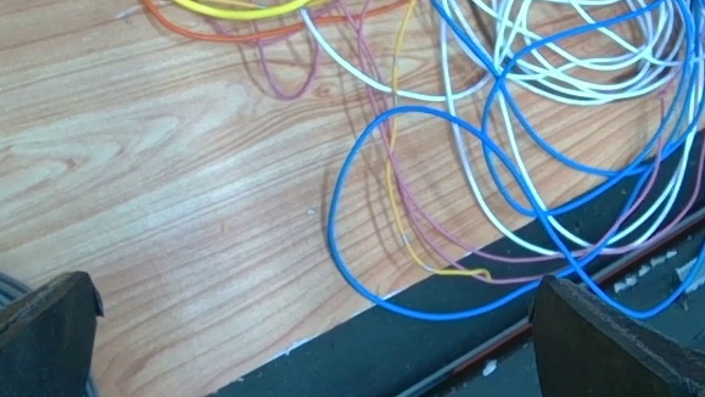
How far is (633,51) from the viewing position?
0.339 meters

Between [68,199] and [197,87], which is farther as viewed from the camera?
[197,87]

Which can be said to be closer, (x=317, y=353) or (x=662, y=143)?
(x=317, y=353)

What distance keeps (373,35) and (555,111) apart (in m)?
0.086

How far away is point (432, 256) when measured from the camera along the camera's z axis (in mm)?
286

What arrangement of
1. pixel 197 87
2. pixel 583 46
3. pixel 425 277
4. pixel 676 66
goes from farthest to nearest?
1. pixel 676 66
2. pixel 583 46
3. pixel 425 277
4. pixel 197 87

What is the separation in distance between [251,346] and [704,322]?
207mm

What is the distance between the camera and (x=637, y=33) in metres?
0.344

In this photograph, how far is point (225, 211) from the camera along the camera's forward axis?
9.84 inches

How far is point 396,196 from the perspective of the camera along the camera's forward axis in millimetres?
280

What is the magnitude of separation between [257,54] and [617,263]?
174mm

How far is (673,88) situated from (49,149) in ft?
0.867

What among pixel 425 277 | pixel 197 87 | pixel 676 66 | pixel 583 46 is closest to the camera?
pixel 197 87

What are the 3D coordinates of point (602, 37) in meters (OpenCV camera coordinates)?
(0.103, -0.067, 0.333)

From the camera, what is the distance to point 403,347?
280mm

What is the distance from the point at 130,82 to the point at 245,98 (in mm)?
37

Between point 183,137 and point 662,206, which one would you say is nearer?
point 183,137

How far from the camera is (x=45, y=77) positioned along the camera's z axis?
0.227 metres

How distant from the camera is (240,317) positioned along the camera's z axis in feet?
0.816

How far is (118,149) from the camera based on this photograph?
23.6cm

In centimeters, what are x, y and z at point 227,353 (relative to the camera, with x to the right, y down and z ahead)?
(-3.9, 4.8, 24.5)

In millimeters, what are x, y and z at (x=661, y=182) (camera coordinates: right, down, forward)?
(133, -7, 347)

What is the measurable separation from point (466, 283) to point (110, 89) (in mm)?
144
